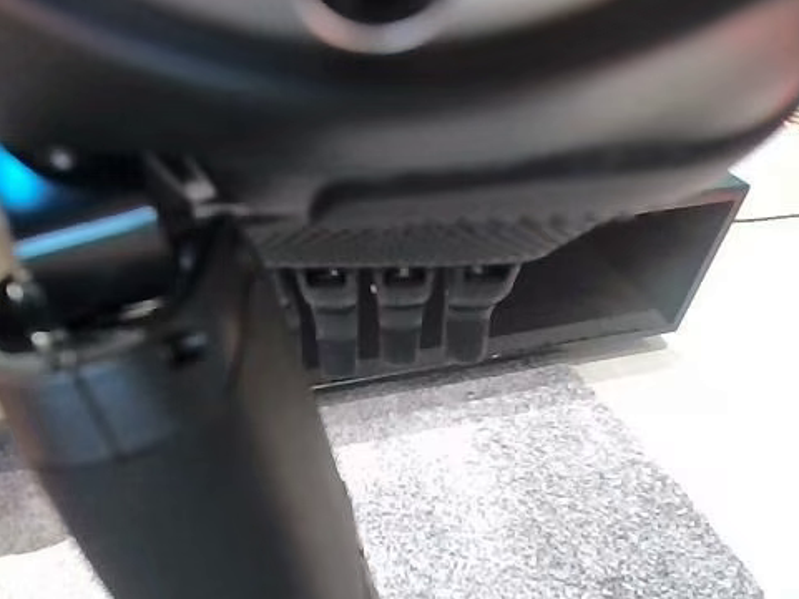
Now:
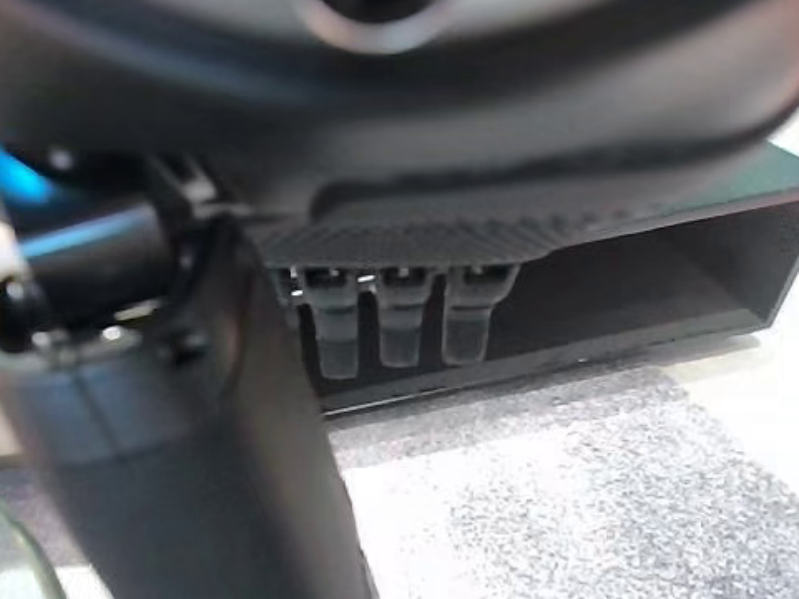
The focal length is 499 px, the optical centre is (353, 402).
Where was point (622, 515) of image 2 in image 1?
[523, 513]
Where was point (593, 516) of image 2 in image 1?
[496, 514]
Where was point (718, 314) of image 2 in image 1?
[628, 316]
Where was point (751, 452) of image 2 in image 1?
[649, 453]
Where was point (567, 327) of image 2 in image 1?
hidden
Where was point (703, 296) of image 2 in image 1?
[616, 297]
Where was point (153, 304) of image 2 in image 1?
on the gripper
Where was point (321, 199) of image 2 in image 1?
on the gripper
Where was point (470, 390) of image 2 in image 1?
[386, 382]
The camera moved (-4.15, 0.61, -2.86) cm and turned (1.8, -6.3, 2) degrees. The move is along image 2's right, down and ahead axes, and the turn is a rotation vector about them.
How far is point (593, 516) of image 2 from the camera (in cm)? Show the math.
Same point in image 1: (496, 514)
Lens distortion: small
With the camera's turn undone = (496, 514) rotated by (-1.8, 6.3, -2) degrees = (563, 529)
Disparity in x = 563 - 593 = -30 px
Pixels from centre = 563 - 353 = 210 px
Depth = (focal length * move right - pixels from centre * move ahead) / disparity = (499 * (-4.15) - 210 * (-2.86)) / (-30) = (-2070.85 - (-600.6)) / (-30) = -1470.25 / (-30) = 49.0 cm
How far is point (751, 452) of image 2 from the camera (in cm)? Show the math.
Same point in image 1: (649, 453)
Lens distortion: small
With the camera's turn undone = (649, 453) rotated by (-1.8, 6.3, -2) degrees = (732, 461)
Disparity in x = 732 - 751 = -19 px
Pixels from centre = 732 - 353 = 379 px
Depth = (focal length * move right - pixels from centre * move ahead) / disparity = (499 * (-4.15) - 379 * (-2.86)) / (-19) = (-2070.85 - (-1083.94)) / (-19) = -986.91 / (-19) = 51.9 cm
